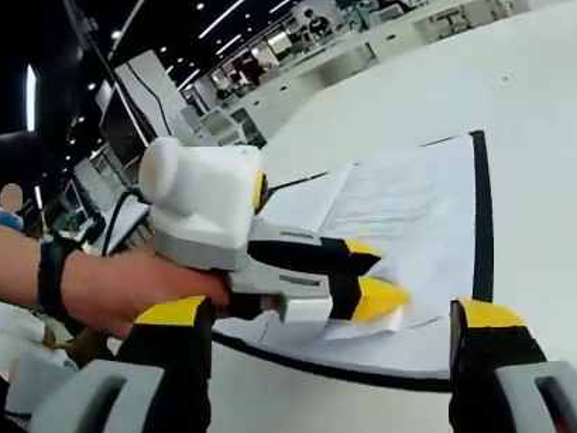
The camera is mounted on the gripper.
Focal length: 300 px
1. Of the two, point (518, 76) and the page at pixel (412, 206), which one is farther back?
point (518, 76)
2. Check whether point (226, 7) lies at a greater depth than point (160, 215).
yes
3. What depth would a depth sensor at the camera report for point (442, 313)? Give it in cm. No need to be exact. Leave out the unit.
18
4. Tell me whether point (438, 237) is closer to the camera than point (454, 284).
no
5. How far back from the lens is point (138, 148)? Give it in cm. No need to be exact. Leave out the unit.
62
